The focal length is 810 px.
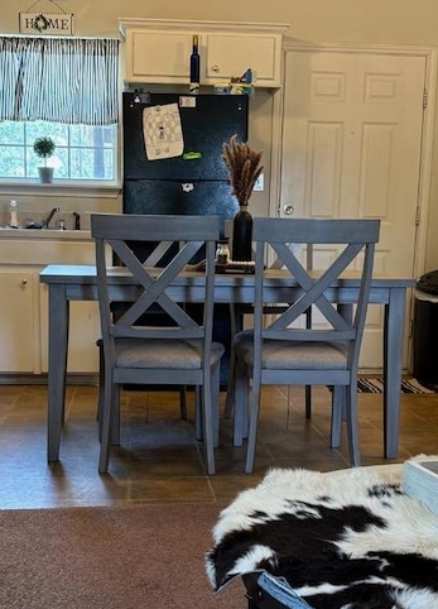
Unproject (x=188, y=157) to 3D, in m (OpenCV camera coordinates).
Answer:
(-0.18, -0.88, 4.94)

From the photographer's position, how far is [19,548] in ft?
7.57

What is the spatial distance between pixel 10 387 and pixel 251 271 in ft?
6.49

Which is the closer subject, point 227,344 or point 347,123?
point 227,344

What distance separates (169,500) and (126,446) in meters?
0.73

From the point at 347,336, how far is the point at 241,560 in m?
2.10

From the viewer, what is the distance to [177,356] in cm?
308

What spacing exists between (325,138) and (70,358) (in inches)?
87.4

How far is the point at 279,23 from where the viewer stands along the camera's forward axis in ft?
17.4

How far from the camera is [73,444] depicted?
3.50m

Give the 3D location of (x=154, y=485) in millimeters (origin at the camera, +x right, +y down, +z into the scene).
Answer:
(-237, 668, 2948)

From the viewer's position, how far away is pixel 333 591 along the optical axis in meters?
1.03

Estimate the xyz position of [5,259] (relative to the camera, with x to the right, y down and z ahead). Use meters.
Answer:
(-1.24, -0.26, 4.71)

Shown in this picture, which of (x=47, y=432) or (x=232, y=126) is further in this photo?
(x=232, y=126)

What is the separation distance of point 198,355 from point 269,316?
196cm

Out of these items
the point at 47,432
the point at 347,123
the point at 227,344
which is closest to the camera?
the point at 47,432

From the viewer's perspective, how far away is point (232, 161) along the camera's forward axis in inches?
139

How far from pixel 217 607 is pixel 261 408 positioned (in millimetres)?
2321

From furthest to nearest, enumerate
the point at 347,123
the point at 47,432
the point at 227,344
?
the point at 347,123 > the point at 227,344 > the point at 47,432

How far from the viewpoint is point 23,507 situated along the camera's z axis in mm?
2662

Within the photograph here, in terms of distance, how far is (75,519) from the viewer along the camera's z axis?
2.56m

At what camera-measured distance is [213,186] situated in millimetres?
4963
